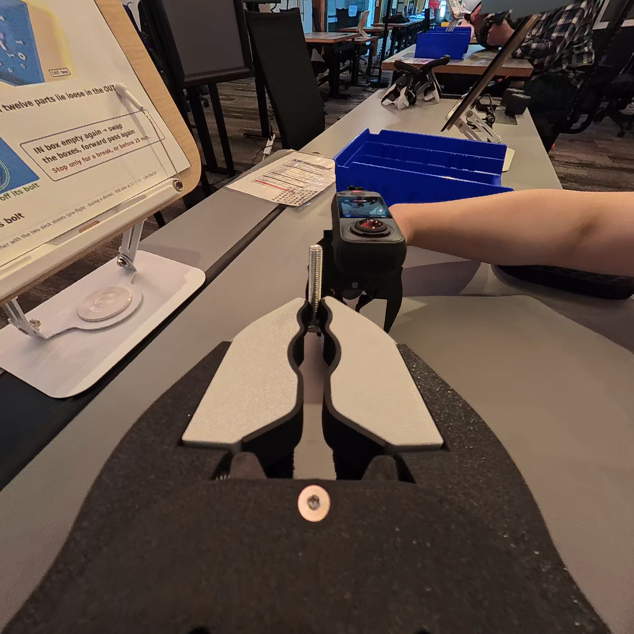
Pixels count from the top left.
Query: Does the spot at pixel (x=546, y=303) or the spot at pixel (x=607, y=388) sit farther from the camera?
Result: the spot at pixel (x=546, y=303)
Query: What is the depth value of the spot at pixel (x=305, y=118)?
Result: 1181 millimetres
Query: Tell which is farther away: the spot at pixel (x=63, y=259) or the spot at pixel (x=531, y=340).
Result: the spot at pixel (x=531, y=340)
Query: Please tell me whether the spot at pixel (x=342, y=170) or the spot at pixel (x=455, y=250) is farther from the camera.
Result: the spot at pixel (x=342, y=170)
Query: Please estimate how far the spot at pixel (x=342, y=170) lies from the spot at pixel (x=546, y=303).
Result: 372 millimetres
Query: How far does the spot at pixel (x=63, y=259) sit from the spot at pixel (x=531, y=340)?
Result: 487 millimetres
